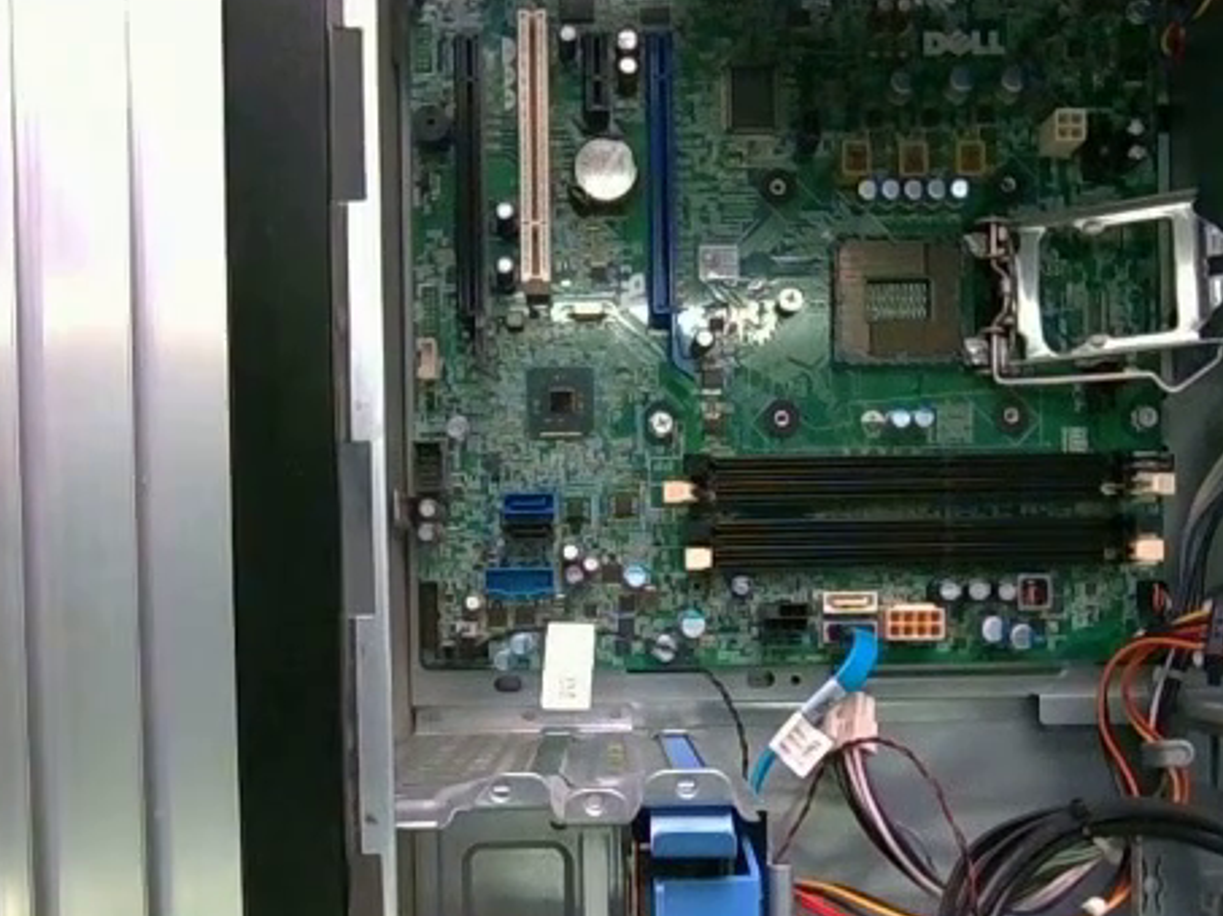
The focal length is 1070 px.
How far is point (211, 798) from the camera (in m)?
0.366
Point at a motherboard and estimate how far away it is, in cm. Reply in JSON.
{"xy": [724, 430], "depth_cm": 34.4}
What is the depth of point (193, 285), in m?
0.363
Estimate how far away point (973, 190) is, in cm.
34.2
